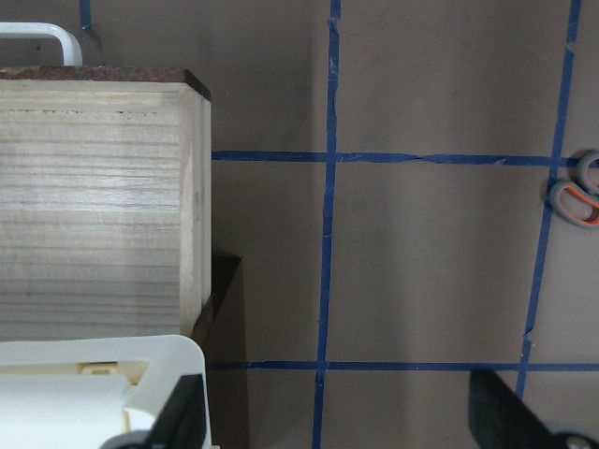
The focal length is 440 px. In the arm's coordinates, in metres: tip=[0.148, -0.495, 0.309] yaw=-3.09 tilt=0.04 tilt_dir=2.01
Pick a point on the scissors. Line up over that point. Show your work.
Scissors: pixel (583, 191)
Where the gripper would land: (308, 234)
Offset right in the picture ≈ 0.298 m
Offset up in the picture ≈ 0.039 m
Picture right, in the arm's axes = (cos(yaw), sin(yaw)) = (cos(-3.09), sin(-3.09)) = (-0.999, -0.052)
Picture up, in the arm's axes = (-sin(yaw), cos(yaw)) = (0.052, -0.999)
Move = offset right · picture right + offset up · picture up = 0.298 · (-0.999, -0.052) + 0.039 · (0.052, -0.999) = (-0.296, -0.054) m
New position = tip + move = (0.148, -0.495) + (-0.296, -0.054) = (-0.148, -0.549) m
Distance to move = √((-0.296)² + (-0.054)²) = 0.301 m
Lined up before the move (within 0.02 m)? 0.301 ≥ 0.02, so no
